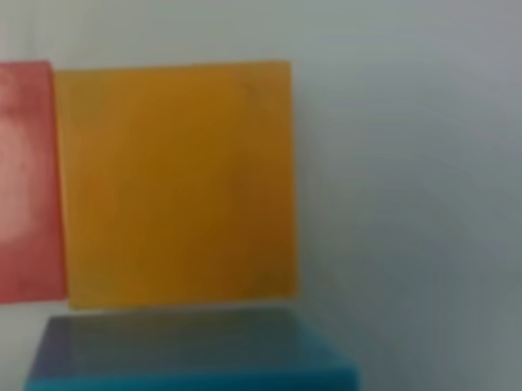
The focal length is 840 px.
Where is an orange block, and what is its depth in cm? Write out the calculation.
Pixel: (177, 154)
Edge pixels: (172, 67), (182, 302)
Size in pixels = sqrt((182 - 172)^2 + (302 - 67)^2) = 235 px
Physical size ≈ 4.0 cm
Distance from the camera = focal length * physical size / size in pixels = 840 * 4.0 / 235 = 14.3 cm
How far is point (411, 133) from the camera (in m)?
0.18
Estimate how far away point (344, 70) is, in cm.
18.3
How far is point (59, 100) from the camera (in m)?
0.14
